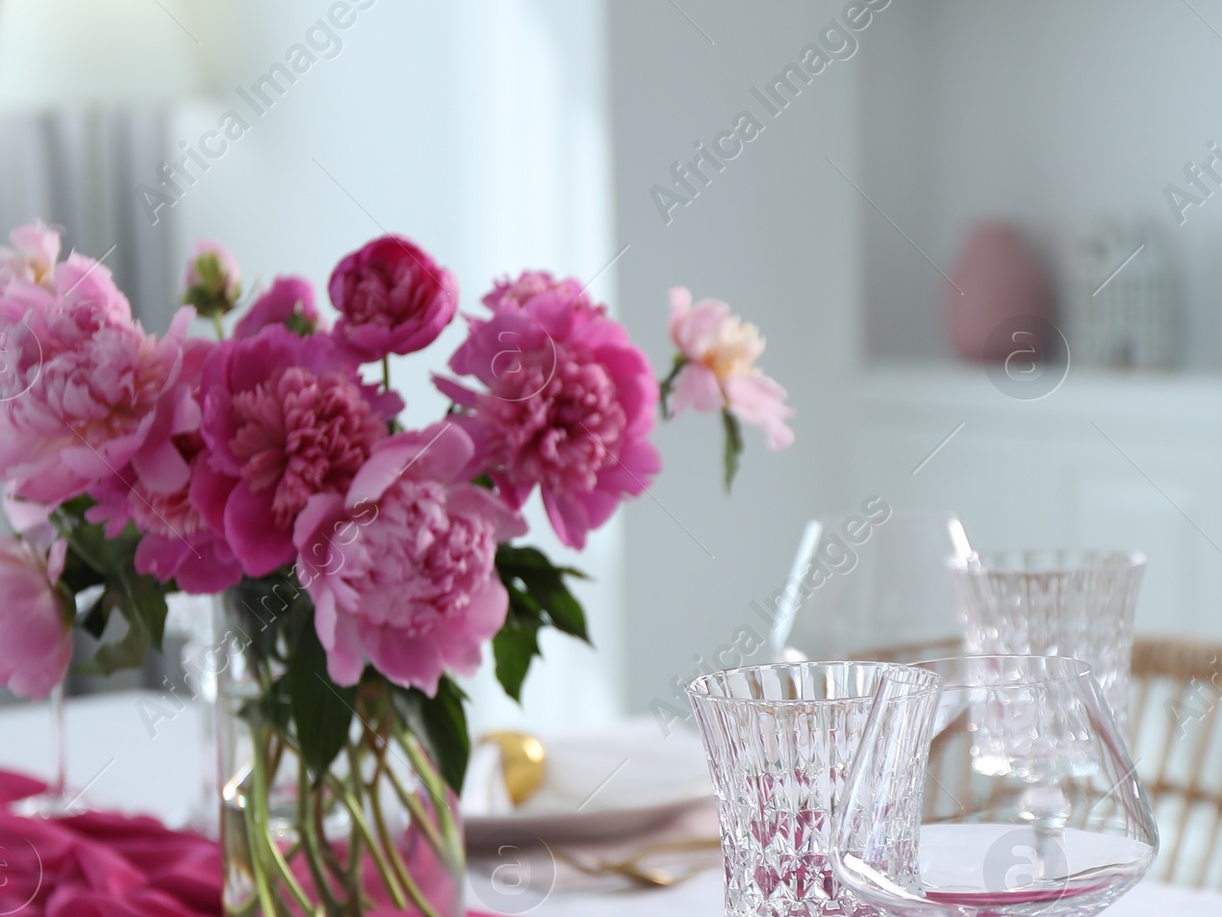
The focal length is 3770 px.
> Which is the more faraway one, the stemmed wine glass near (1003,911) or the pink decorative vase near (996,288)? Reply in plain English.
Comparing how far the stemmed wine glass near (1003,911) and the pink decorative vase near (996,288) are from the camera, the farther is the pink decorative vase.
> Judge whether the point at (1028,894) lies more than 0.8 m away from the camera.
Yes.
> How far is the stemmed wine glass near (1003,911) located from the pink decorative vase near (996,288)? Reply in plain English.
The distance from the stemmed wine glass near (1003,911) to the pink decorative vase near (996,288) is 3.04 m.
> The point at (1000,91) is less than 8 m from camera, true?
Yes.
